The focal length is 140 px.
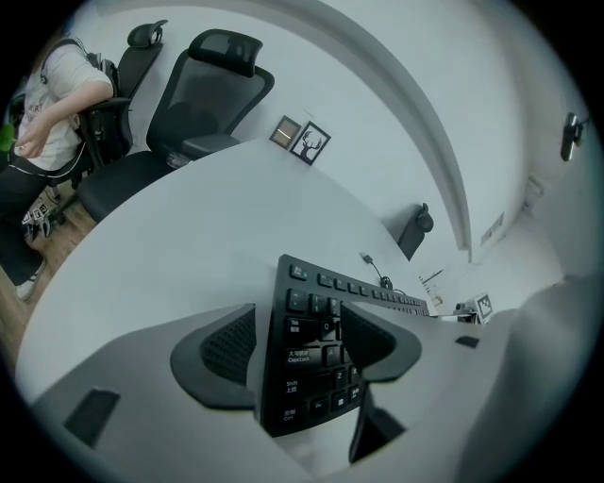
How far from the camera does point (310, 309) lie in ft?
0.313

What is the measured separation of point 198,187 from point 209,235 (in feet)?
0.243

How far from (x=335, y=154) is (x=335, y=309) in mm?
868

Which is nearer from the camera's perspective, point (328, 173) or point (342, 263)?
point (342, 263)

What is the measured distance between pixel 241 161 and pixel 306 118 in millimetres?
625

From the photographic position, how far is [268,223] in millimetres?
184

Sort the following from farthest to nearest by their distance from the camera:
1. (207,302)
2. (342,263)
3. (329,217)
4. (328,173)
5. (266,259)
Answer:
(328,173)
(329,217)
(342,263)
(266,259)
(207,302)

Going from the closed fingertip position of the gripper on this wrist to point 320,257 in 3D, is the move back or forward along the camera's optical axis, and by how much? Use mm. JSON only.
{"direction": "forward", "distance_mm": 96}

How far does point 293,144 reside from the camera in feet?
2.291

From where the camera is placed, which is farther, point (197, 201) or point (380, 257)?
point (380, 257)

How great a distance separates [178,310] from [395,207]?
1239 millimetres

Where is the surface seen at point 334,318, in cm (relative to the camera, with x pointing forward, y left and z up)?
(9.9, -2.6, -6.1)

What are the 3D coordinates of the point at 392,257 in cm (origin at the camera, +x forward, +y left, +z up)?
(50.3, -35.8, -7.1)

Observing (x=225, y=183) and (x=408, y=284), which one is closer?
(x=225, y=183)

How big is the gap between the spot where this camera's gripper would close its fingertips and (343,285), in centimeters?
3.2

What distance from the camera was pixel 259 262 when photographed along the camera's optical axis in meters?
0.138

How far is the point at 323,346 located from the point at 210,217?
0.154m

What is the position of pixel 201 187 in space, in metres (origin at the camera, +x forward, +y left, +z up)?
(0.148, 0.121, 0.063)

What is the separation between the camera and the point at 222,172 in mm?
193

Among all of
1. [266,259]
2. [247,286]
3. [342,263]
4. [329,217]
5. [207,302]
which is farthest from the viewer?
[329,217]

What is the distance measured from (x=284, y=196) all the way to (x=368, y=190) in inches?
32.57

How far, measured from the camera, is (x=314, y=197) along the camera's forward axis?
378 millimetres

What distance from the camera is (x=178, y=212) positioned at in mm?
110

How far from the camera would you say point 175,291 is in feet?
0.246

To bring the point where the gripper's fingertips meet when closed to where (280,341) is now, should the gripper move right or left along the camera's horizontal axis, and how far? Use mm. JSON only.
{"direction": "left", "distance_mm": 21}

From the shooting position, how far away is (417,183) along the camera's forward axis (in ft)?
2.756

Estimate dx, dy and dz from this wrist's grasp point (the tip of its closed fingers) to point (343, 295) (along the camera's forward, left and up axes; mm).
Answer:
(1, -27, 7)
